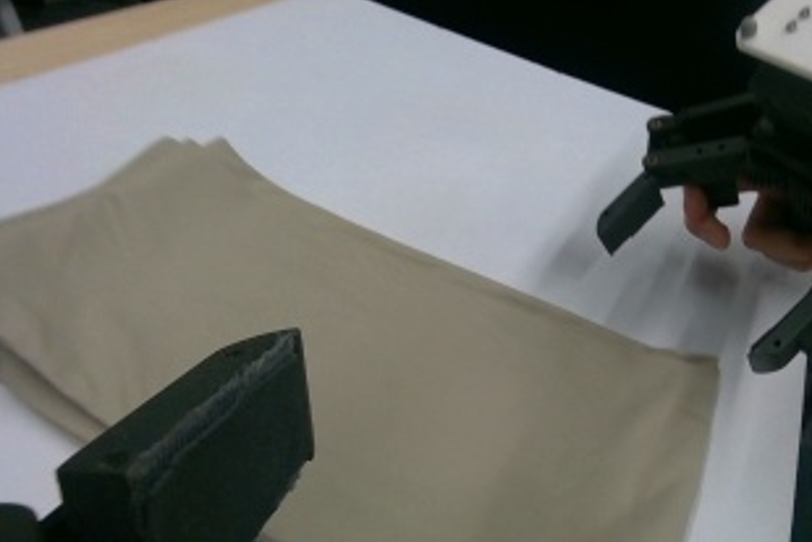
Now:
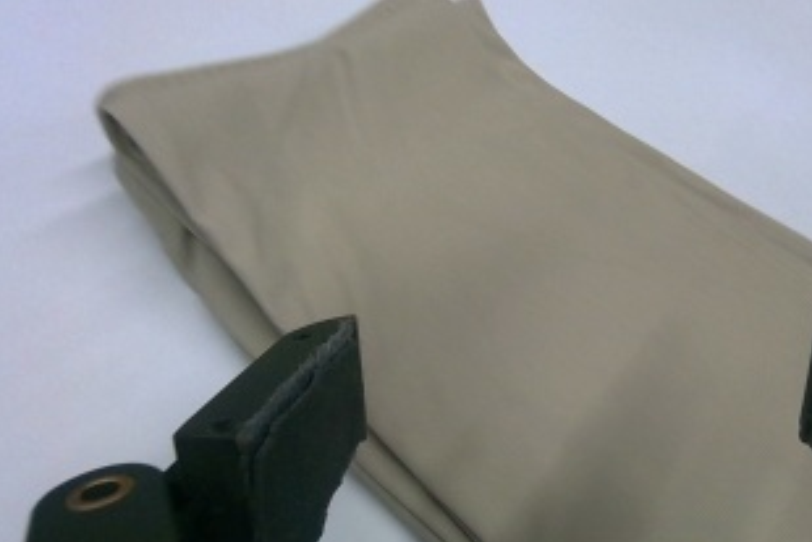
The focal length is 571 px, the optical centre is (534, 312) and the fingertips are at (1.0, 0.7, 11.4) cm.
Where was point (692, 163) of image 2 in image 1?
[403, 235]
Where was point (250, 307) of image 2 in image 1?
[43, 386]
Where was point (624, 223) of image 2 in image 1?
[342, 287]
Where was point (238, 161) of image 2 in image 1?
[28, 286]
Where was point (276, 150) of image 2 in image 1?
[59, 274]
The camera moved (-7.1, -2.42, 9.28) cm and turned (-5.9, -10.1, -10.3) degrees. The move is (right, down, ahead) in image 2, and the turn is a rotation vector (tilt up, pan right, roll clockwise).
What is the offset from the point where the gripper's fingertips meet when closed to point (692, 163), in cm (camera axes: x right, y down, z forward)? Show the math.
Match in image 1: (403, 235)
Lens distortion: small
Without the rotation = (403, 235) rotated by (5.9, 10.1, 10.3) degrees = (525, 163)
Shift in x = 525 − 692 = -167 px
Pixels from centre = 525 − 534 = -9 px
Depth = (focal length × move right − pixels from centre × move ahead) ÷ shift = (571 × (-7.1) − (-9) × 9.28) ÷ (-167) = (-4054.1 − (-83.52)) ÷ (-167) = -3970.58 ÷ (-167) = 23.8 cm
Right of the camera = (x − centre x) × depth ÷ focal length = (692 − 534) × 23.8 ÷ 571 = 6.6 cm
Down from the camera = (y − centre y) × depth ÷ focal length = (163 − 312) × 23.8 ÷ 571 = -6.2 cm
From the fingertips = (right, down, depth) − fingertips = (6.6, -6.2, 23.8) − (1.0, 0.7, 11.4) = (5.6, -6.9, 12.4) cm
Between the fingers? no
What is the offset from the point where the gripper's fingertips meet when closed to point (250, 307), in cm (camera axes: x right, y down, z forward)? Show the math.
Match in image 1: (43, 386)
Lens distortion: too large to triangulate
Depth by eye ≈ 15.4 cm
Right of the camera = (x − centre x) × depth ÷ focal length = (250 − 534) × 15.4 ÷ 571 = -7.7 cm
Down from the camera = (y − centre y) × depth ÷ focal length = (307 − 312) × 15.4 ÷ 571 = -0.1 cm
From the fingertips = (right, down, depth) − fingertips = (-7.7, -0.1, 15.4) − (1.0, 0.7, 11.4) = (-8.7, -0.8, 4.0) cm
Between the fingers? no
